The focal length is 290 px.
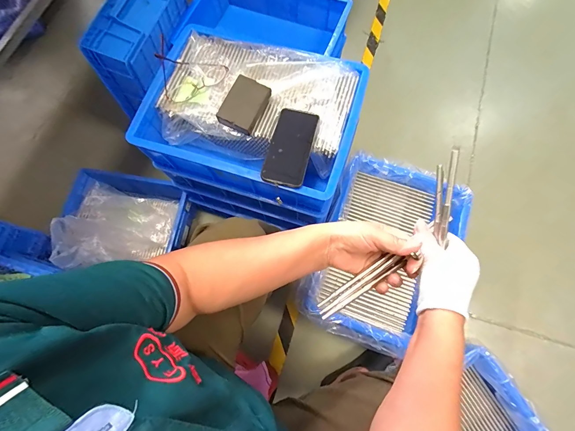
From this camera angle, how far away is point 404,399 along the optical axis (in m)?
0.317

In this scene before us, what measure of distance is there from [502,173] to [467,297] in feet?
2.726

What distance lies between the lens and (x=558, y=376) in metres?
0.788

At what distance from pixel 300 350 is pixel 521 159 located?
952mm

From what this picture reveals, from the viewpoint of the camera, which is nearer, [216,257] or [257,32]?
[216,257]

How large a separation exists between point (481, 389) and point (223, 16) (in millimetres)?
1263

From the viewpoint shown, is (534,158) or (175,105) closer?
(175,105)

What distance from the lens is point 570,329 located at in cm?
78.6

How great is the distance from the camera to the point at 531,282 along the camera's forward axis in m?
0.787

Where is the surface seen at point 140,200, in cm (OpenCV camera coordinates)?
(-40.0, -4.1, 78.4)

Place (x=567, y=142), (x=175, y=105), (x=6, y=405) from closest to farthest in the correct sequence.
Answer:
1. (x=6, y=405)
2. (x=175, y=105)
3. (x=567, y=142)

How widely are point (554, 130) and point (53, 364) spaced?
4.476 ft

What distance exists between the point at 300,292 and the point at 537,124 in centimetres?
103.3

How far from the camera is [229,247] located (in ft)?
1.212

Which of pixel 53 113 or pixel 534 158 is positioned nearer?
pixel 534 158

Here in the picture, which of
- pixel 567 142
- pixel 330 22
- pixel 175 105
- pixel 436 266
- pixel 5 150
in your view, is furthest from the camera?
pixel 5 150

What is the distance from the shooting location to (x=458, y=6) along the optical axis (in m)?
1.091

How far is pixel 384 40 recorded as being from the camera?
1.103 metres

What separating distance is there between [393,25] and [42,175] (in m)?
1.438

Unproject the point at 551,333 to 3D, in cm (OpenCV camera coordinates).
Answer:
(73.0, 32.6, 79.6)

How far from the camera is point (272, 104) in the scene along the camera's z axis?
580mm

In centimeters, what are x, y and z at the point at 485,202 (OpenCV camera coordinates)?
(64.0, -4.0, 93.0)

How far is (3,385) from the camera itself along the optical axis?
0.449ft
